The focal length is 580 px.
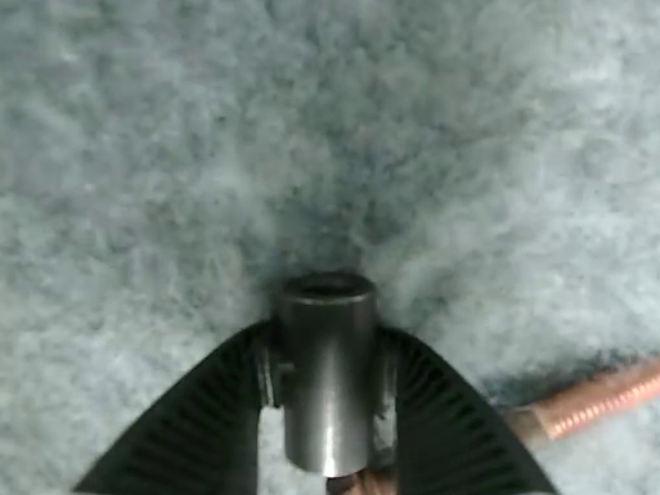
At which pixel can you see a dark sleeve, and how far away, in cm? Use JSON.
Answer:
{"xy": [326, 367], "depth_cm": 10.7}

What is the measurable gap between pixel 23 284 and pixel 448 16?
0.089 meters

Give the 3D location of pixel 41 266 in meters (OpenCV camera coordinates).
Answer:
(-0.052, 0.003, 0.108)

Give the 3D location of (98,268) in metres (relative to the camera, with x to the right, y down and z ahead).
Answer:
(-0.042, 0.004, 0.109)

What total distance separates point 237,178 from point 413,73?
0.118 ft

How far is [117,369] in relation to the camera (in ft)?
0.372

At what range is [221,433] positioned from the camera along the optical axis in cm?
9.4

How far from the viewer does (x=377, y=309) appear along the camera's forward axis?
11.2 cm

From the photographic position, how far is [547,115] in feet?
0.332

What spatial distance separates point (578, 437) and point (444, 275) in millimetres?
47

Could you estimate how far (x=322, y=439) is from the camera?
111 mm

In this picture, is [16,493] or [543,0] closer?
[543,0]

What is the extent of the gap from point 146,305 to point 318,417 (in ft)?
0.126

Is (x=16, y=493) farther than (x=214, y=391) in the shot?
Yes

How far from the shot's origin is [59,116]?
9.9 centimetres

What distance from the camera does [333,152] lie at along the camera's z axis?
10.3 cm

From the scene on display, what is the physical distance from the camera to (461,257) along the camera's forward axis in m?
0.110
